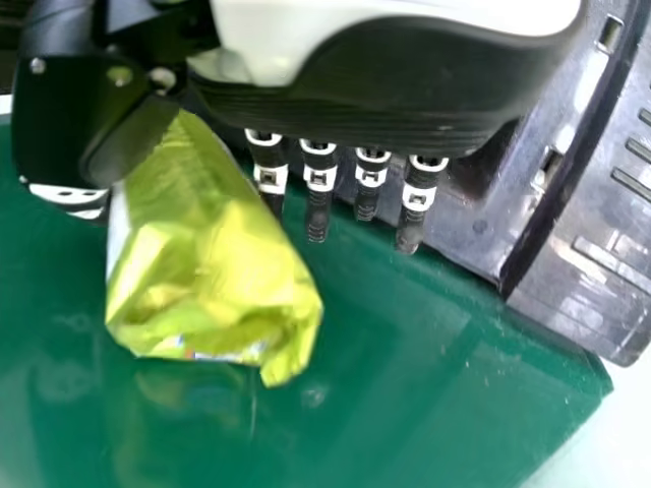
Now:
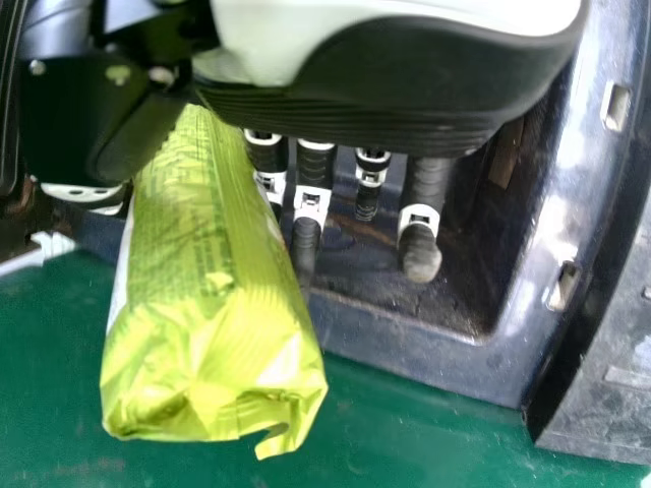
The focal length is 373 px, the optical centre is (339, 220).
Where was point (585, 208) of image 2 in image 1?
[570, 108]
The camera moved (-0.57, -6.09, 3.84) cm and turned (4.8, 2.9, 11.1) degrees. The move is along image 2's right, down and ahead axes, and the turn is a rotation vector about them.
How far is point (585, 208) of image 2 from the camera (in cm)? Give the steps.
Same point in image 1: (570, 108)
Lens distortion: too large to triangulate
Depth by eye ≈ 13.8 cm
